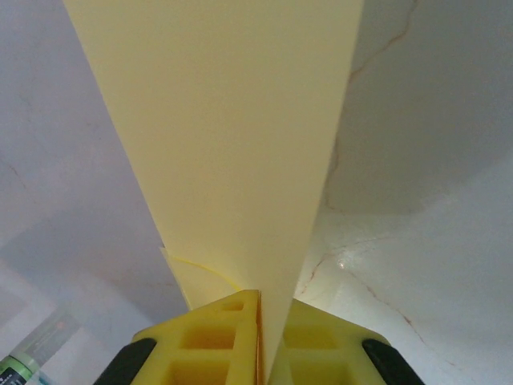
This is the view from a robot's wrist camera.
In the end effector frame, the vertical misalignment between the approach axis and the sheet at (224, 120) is 5 cm up.
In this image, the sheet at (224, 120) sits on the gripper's left.
